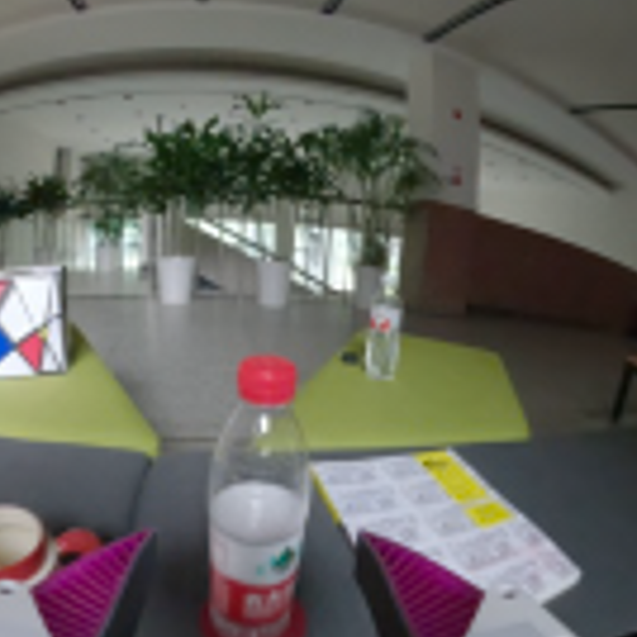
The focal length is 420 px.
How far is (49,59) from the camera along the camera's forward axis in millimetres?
3518

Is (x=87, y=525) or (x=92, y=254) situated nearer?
(x=87, y=525)

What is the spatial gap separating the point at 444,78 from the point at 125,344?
4.05 meters

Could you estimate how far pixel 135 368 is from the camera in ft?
6.56

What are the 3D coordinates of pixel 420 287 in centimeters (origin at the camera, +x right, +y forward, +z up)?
(108.0, 430.2, 34.4)

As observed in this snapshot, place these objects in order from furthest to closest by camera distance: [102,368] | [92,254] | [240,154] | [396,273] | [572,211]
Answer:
[572,211] → [92,254] → [396,273] → [240,154] → [102,368]

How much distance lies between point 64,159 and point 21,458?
8.20 metres

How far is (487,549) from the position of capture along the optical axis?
1.228 feet

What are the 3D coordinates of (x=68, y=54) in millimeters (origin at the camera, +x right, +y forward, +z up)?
(-2771, 3546, 3393)

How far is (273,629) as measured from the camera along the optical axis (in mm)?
245

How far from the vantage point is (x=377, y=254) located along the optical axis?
427.6 centimetres

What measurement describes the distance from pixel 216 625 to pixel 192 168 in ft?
11.26

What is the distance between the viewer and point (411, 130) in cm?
424.4

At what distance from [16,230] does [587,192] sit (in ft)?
34.34

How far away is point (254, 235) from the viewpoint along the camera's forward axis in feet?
16.79

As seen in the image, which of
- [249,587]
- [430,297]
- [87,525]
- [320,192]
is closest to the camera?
[249,587]

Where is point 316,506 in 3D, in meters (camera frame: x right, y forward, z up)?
(0.002, 0.452, -0.217)

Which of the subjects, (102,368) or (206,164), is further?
(206,164)

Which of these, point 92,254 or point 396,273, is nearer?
point 396,273

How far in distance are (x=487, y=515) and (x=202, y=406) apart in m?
1.40

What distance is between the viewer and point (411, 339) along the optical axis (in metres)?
1.34

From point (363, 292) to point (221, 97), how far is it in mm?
4020

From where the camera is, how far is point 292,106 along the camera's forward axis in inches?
236.39
